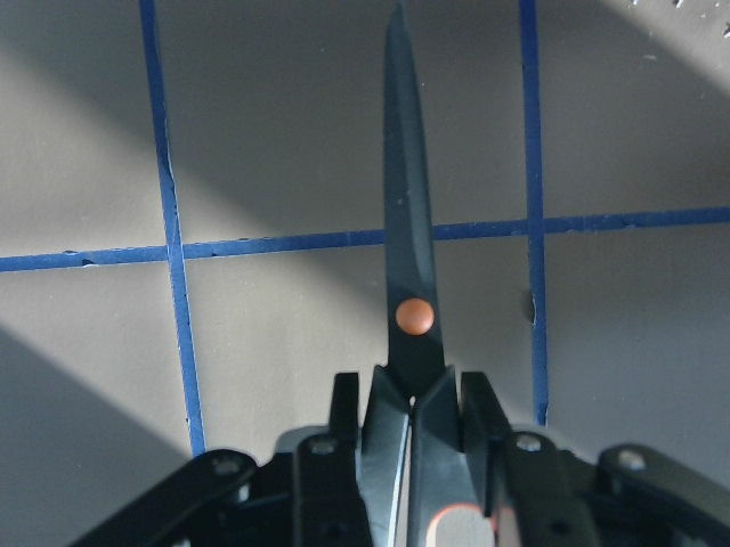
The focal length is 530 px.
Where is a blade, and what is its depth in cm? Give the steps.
Location: (414, 356)
Opposite edges: (408, 36), (416, 395)
Size in pixels = √((416 - 408)² + (395 - 36)²) = 359 px
Actual size ≈ 10.2 cm
Depth = focal length × actual size / size in pixels = 530 × 10.2 / 359 = 15.1 cm
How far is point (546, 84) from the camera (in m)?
0.33
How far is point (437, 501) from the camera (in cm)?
13.9
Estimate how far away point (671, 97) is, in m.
0.32
